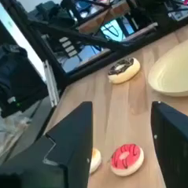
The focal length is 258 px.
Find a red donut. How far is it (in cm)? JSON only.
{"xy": [127, 160], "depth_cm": 34.6}
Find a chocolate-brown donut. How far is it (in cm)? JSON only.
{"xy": [124, 71], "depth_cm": 60.5}
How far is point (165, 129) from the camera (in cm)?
9.3
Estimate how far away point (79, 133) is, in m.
0.076
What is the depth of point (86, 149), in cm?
8.3
